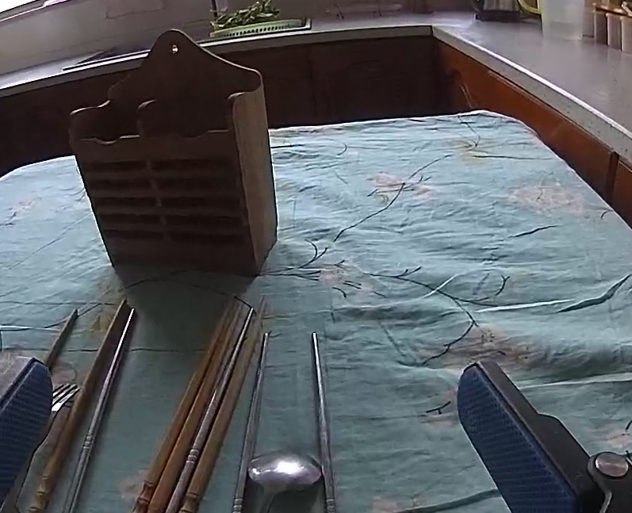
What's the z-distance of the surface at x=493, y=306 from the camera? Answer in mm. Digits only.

294

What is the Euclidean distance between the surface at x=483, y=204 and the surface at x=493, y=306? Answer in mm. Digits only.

140

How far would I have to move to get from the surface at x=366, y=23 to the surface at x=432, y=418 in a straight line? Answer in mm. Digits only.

1239

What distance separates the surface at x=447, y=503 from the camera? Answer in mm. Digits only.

187

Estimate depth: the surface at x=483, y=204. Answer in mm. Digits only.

406

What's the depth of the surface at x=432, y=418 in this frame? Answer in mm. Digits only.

230

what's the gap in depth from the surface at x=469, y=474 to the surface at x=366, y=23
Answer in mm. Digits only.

1038

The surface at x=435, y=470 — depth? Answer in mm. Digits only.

203

